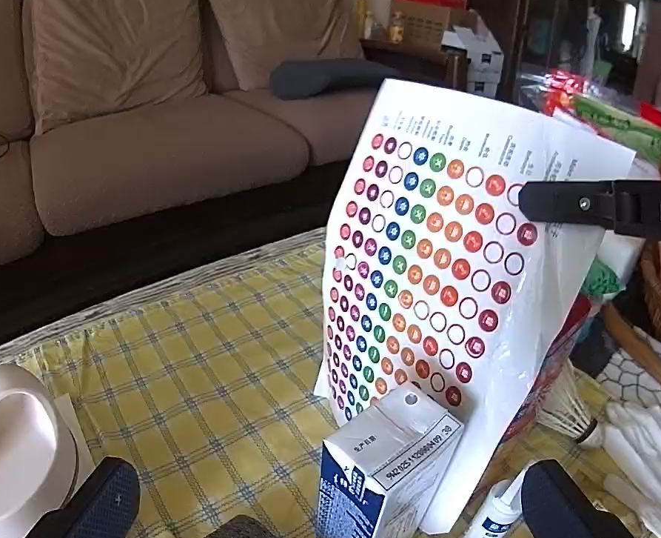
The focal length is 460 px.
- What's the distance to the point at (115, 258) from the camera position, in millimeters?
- 895 millimeters
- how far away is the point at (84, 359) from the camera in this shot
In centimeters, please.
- 37.2 centimeters
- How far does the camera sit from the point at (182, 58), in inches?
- 48.2 inches
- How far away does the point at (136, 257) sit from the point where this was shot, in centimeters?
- 92.8 centimeters
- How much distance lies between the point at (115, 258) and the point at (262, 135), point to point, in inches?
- 17.1 inches
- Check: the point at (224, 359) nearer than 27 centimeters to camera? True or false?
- False
